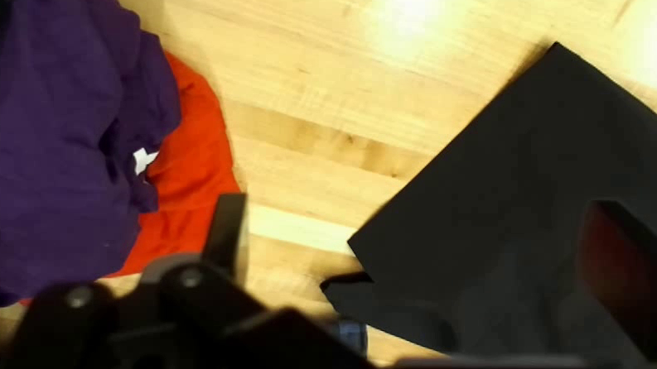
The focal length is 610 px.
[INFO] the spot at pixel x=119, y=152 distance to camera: 33 cm.
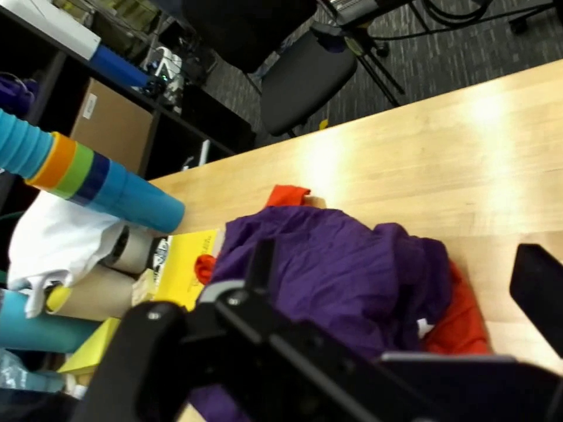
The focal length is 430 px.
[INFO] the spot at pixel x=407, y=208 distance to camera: 47 cm.
